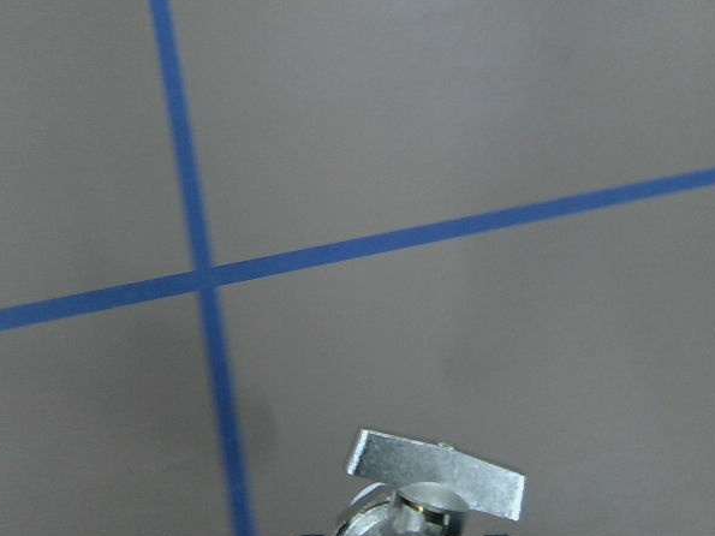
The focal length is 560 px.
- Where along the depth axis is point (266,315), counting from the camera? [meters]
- 0.275 m
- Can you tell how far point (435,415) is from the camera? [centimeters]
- 27.7 cm
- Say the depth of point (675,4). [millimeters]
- 335 mm
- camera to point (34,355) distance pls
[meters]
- 0.260 m
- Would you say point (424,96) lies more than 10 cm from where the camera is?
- Yes
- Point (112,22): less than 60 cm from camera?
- Yes
